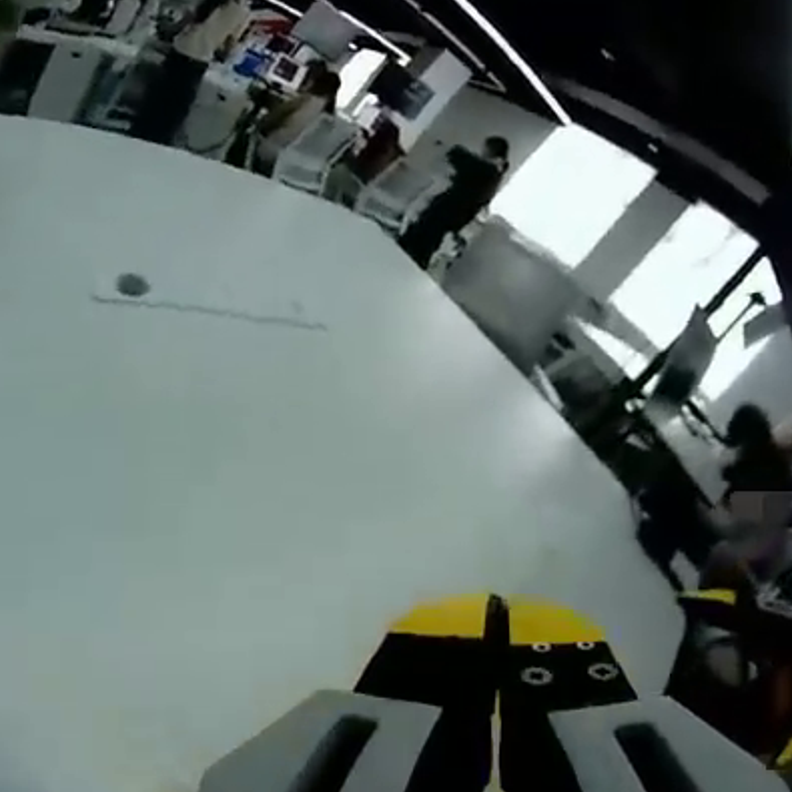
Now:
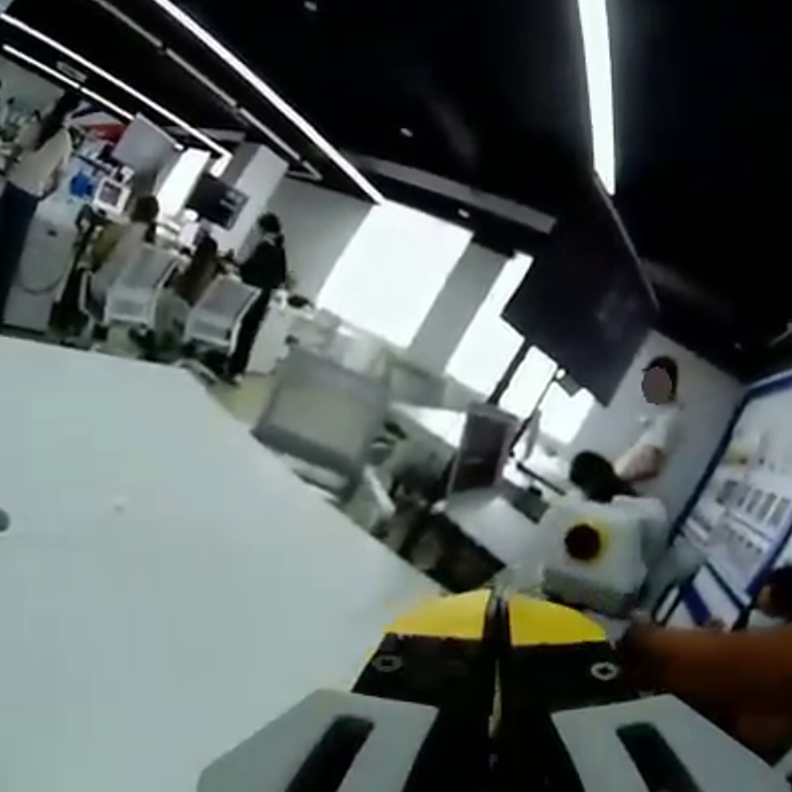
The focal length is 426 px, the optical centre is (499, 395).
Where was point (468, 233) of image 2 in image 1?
[651, 170]
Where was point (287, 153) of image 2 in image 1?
[472, 61]
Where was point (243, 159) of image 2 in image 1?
[425, 61]
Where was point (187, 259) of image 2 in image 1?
[363, 142]
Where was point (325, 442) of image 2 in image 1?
[499, 325]
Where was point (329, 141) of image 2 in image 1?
[521, 54]
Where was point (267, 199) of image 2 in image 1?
[448, 101]
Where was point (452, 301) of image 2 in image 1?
[625, 234]
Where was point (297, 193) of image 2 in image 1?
[479, 102]
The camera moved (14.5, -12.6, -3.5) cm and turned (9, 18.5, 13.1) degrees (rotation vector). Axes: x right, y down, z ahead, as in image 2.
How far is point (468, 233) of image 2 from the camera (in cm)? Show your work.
Same point in image 1: (651, 170)
Lens distortion: too large to triangulate
Depth ≈ 511.0 cm
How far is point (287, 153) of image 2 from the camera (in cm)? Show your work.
Same point in image 1: (472, 61)
Lens distortion: too large to triangulate
Depth ≈ 472.4 cm
